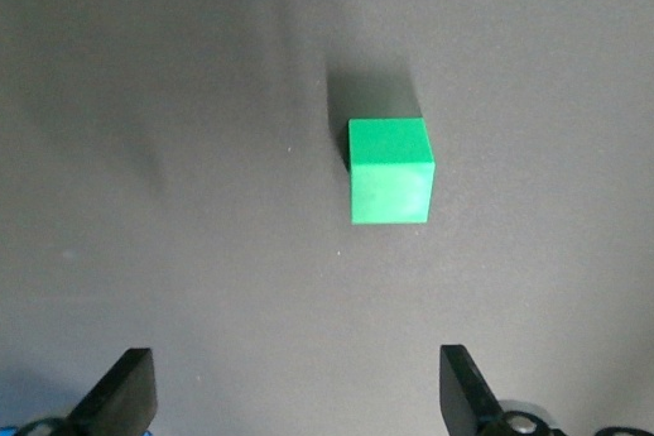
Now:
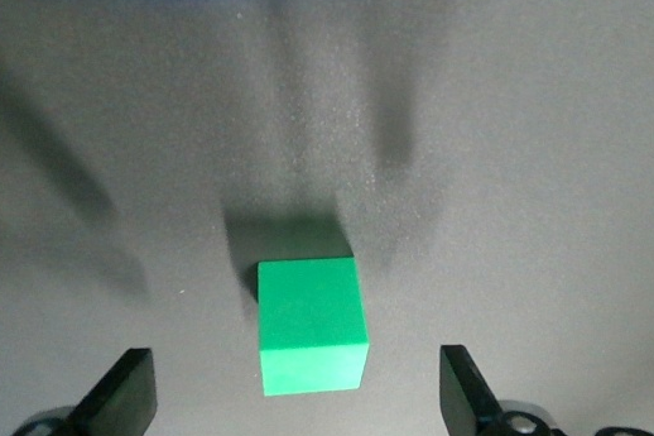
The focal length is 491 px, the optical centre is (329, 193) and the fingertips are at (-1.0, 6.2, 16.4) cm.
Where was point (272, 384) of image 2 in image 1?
[358, 206]
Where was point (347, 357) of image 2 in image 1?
[417, 180]
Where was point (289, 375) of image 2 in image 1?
[372, 197]
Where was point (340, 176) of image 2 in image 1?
[411, 36]
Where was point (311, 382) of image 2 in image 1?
[389, 208]
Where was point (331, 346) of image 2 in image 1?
[405, 164]
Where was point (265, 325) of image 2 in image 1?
[356, 155]
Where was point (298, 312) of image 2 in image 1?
[380, 148]
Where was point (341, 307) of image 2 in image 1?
[412, 145]
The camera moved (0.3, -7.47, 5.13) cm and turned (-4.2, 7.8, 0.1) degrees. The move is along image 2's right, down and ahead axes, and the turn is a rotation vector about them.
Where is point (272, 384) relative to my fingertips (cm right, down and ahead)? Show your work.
In image 1: (358, 206)
Lens distortion: small
With the camera's turn undone = (358, 206) rotated by (4.2, -7.8, -0.1) degrees = (291, 170)
Shift in y = 170 - 384 = -214 px
Pixels from centre = 170 - 193 = -23 px
Depth = (focal length · move down - pixels from centre · move ahead) / shift = (491 · (-7.47) - (-23) · 5.13) / (-214) = (-3667.77 - (-117.99)) / (-214) = -3549.78 / (-214) = 16.6 cm
Right of the camera = (x - centre x) · depth / focal length = (272 - 329) · 16.6 / 491 = -1.9 cm
Down from the camera = (y - centre y) · depth / focal length = (384 - 193) · 16.6 / 491 = 6.5 cm
From the fingertips = (right, down, depth) - fingertips = (-1.9, 6.5, 16.6) - (-1.0, 6.2, 16.4) = (-0.9, 0.3, 0.2) cm
If I closed now, would that point be between the fingertips? yes
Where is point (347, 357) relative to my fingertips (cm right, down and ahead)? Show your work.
In image 1: (417, 180)
Lens distortion: small
With the camera's turn undone = (417, 180) rotated by (4.2, -7.8, -0.1) degrees = (349, 144)
Shift in y = 144 - 357 = -213 px
Pixels from centre = 144 - 193 = -49 px
Depth = (focal length · move down - pixels from centre · move ahead) / shift = (491 · (-7.47) - (-49) · 5.13) / (-213) = (-3667.77 - (-251.37)) / (-213) = -3416.4 / (-213) = 16.0 cm
Right of the camera = (x - centre x) · depth / focal length = (347 - 329) · 16.0 / 491 = 0.6 cm
Down from the camera = (y - centre y) · depth / focal length = (357 - 193) · 16.0 / 491 = 5.3 cm
From the fingertips = (right, down, depth) - fingertips = (0.6, 5.3, 16.0) - (-1.0, 6.2, 16.4) = (1.6, -0.9, -0.4) cm
If I closed now, would that point be between the fingertips? yes
